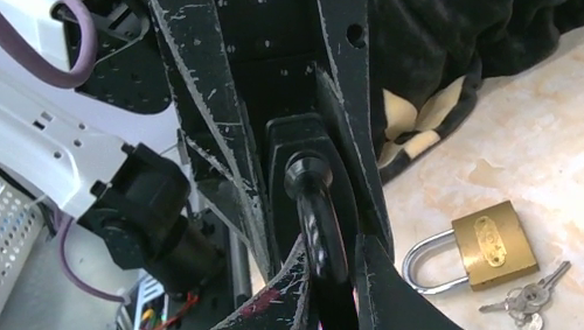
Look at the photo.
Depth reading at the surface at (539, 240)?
35.9 centimeters
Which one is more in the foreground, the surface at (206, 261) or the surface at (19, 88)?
the surface at (19, 88)
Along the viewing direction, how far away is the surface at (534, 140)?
43.2 centimeters
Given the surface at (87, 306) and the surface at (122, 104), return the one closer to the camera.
the surface at (122, 104)
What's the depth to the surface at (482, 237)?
37.0 centimeters
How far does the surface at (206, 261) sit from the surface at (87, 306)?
18.9 centimeters
